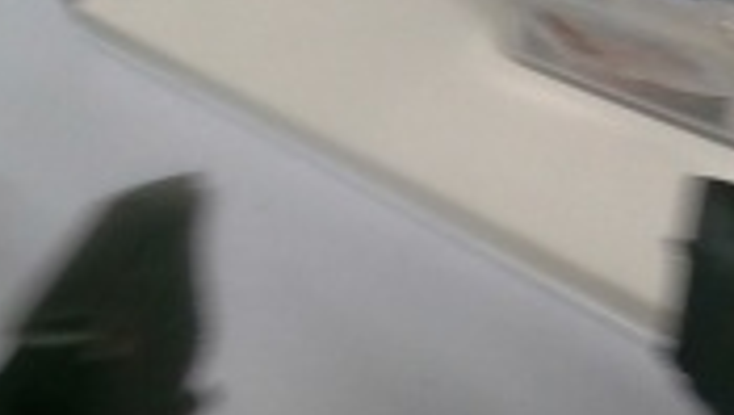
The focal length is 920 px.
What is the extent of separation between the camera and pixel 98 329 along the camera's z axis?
0.225ft

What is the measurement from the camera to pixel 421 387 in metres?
0.202

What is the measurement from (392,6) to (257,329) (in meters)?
0.105

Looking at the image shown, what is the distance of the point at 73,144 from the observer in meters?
0.275

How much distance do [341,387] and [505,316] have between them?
4.1cm

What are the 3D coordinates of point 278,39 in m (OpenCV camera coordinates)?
(-0.026, -0.049, 0.266)

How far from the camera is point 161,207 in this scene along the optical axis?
0.297ft

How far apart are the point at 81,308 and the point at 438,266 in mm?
155

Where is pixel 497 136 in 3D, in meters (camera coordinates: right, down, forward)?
(0.032, -0.018, 0.228)

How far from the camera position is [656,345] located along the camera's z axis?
19.7 centimetres

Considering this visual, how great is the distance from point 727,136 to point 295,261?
0.350ft

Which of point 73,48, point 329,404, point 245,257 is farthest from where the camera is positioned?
point 73,48

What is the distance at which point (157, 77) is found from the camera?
28.8 cm

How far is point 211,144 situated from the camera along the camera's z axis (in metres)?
0.264

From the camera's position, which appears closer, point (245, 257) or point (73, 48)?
point (245, 257)

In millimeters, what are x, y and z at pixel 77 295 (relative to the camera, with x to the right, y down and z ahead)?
(-24, 7, 74)

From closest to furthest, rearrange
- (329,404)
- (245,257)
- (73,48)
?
1. (329,404)
2. (245,257)
3. (73,48)

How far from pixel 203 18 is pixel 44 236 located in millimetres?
82

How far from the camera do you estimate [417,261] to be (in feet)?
0.734

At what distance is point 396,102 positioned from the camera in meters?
0.241

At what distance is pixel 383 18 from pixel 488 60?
1.46 inches

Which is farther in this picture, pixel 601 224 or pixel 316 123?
pixel 316 123

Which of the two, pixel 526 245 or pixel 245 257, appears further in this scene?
pixel 245 257
